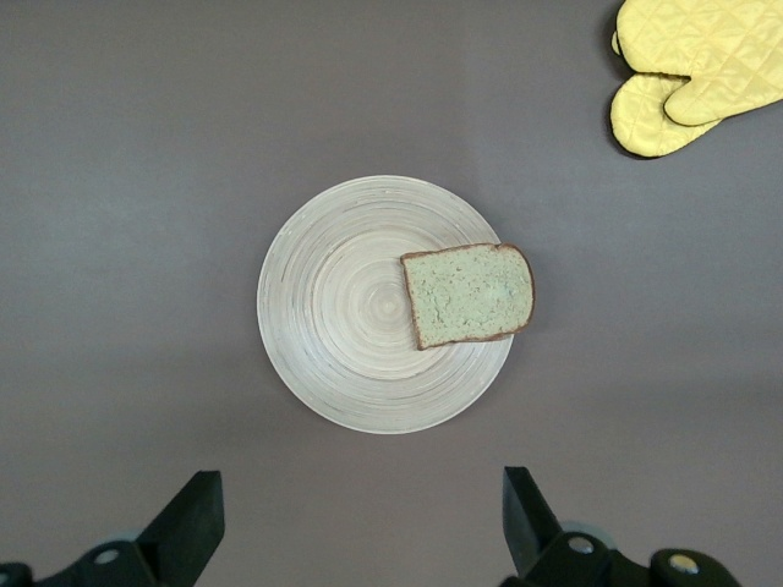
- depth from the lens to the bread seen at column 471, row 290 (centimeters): 53.7
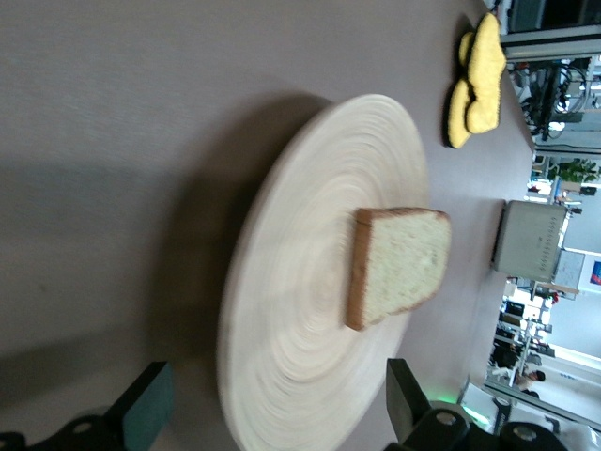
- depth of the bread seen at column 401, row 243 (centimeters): 36.1
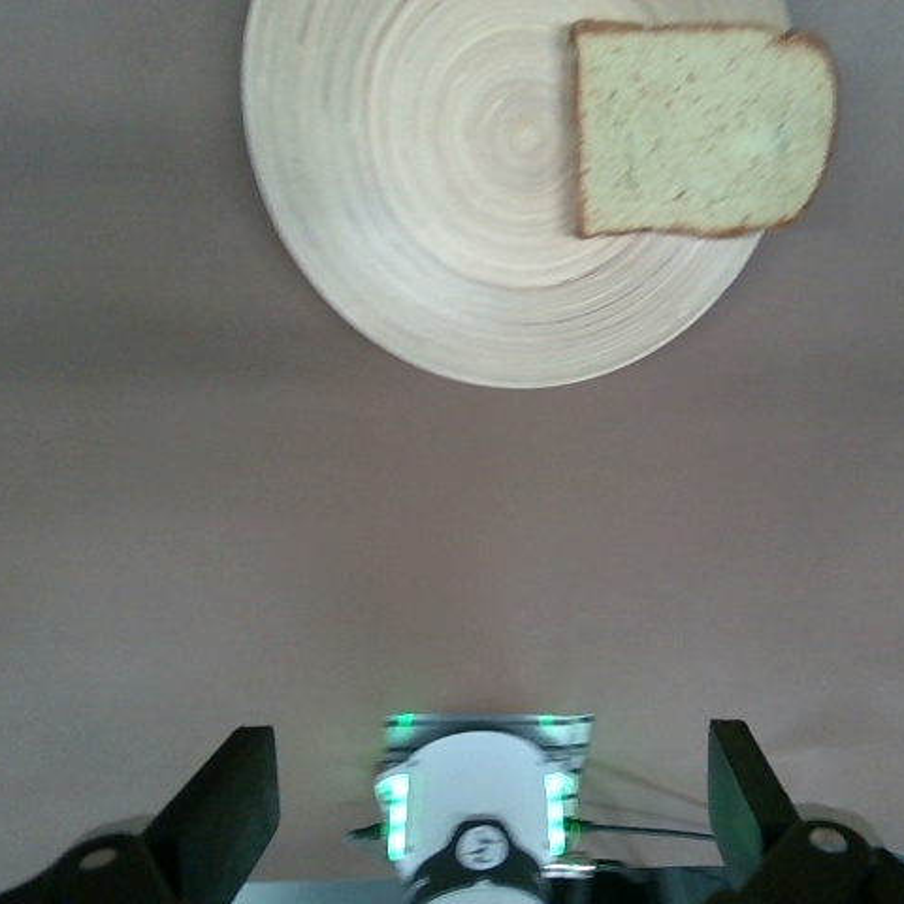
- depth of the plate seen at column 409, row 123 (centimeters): 41.6
